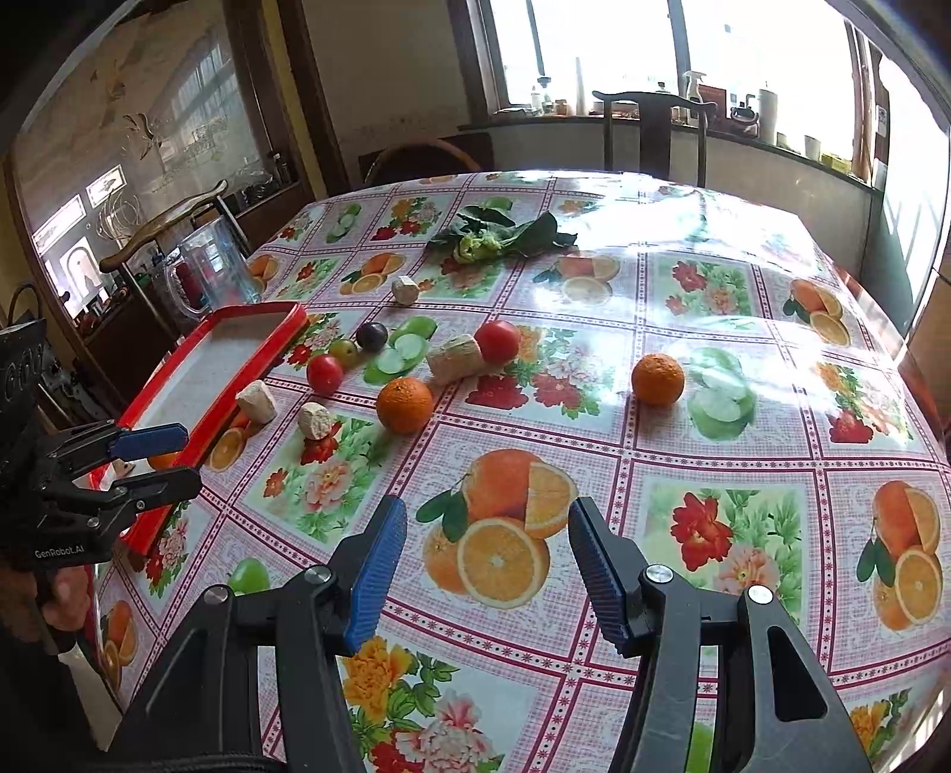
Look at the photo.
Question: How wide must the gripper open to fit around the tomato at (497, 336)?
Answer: Probably around 3.0 cm.

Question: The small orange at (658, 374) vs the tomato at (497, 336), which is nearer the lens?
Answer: The small orange, by the look of it.

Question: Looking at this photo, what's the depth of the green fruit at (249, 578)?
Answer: Roughly 17.7 cm from the viewpoint.

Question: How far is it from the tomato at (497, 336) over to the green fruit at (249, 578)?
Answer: 23.3 cm or so.

